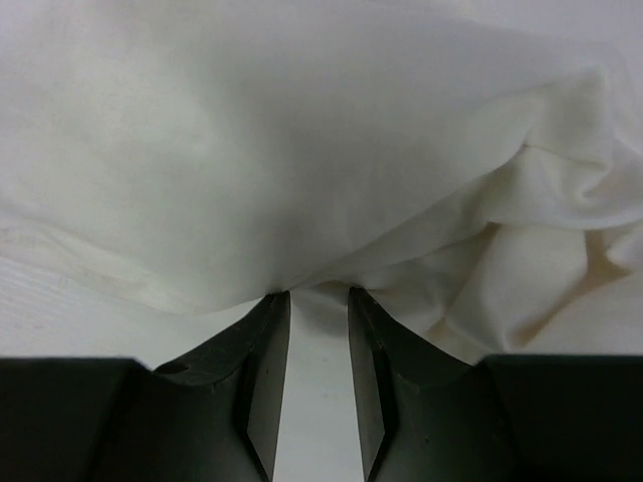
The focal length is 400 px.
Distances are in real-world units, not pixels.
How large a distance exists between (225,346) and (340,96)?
0.076m

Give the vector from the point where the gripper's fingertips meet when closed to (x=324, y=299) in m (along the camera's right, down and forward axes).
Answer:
(0.003, 0.006, 0.027)

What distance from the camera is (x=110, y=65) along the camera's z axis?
0.382 ft

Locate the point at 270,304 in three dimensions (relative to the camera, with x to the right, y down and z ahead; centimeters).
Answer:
(-1.4, 2.0, 12.0)

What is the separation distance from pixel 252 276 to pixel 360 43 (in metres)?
0.088

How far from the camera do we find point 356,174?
0.408ft

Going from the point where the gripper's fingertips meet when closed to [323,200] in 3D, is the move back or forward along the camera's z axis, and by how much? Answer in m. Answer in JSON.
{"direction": "back", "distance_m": 0.019}

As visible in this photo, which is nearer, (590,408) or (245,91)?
(590,408)

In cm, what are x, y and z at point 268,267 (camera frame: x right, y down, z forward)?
(-1.8, 1.0, 14.7)

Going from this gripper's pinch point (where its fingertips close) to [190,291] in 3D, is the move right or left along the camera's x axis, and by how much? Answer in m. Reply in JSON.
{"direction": "left", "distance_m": 0.051}

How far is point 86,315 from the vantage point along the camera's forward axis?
0.171 metres

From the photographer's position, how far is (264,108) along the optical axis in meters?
0.117

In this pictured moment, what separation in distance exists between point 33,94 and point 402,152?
11.3 cm

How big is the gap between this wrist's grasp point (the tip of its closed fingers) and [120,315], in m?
0.091

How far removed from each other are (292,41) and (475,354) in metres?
0.110

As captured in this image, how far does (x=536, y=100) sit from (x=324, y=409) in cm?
19.2

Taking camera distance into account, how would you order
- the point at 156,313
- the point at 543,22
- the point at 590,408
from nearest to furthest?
the point at 590,408 → the point at 543,22 → the point at 156,313

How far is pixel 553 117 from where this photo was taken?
10.4 cm

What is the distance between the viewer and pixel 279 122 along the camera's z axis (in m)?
0.119

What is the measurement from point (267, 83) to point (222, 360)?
78 millimetres

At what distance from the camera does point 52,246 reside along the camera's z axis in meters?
0.144

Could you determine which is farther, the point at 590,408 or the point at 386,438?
the point at 386,438

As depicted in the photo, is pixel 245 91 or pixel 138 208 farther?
pixel 138 208

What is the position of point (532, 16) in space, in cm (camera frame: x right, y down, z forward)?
(7.3, -7.6, 13.3)

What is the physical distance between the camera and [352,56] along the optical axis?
0.112 metres

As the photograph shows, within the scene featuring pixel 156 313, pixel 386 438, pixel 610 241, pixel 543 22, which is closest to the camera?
pixel 386 438

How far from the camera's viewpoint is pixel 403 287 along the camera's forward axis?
5.74 inches
